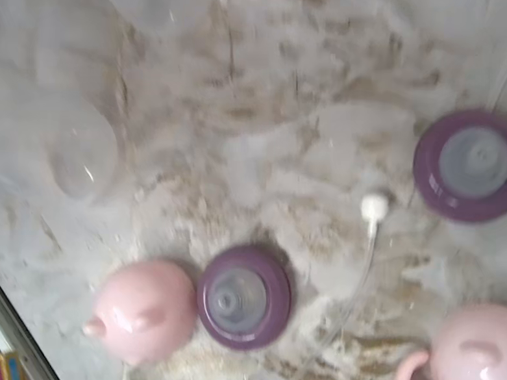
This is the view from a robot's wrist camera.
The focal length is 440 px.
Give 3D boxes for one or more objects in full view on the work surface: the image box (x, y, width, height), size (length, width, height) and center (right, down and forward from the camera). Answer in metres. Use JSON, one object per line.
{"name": "pink bottle cap", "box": [84, 260, 113, 106], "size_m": [0.061, 0.056, 0.050], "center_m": [-0.068, 0.077, 0.298]}

